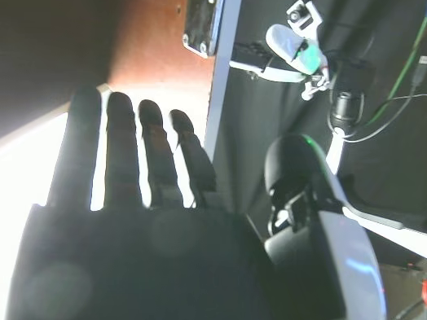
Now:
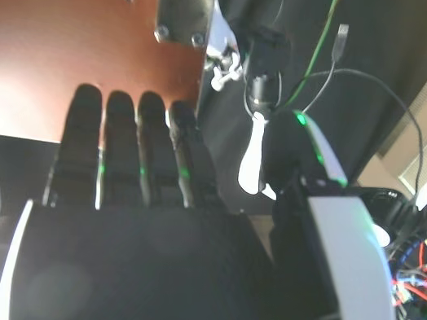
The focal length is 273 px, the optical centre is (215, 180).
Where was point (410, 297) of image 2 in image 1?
out of view
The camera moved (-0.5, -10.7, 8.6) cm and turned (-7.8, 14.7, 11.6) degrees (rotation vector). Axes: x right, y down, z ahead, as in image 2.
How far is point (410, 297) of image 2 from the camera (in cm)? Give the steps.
Same point in image 1: out of view, so can't triangulate
Depth ≈ 30.3 cm
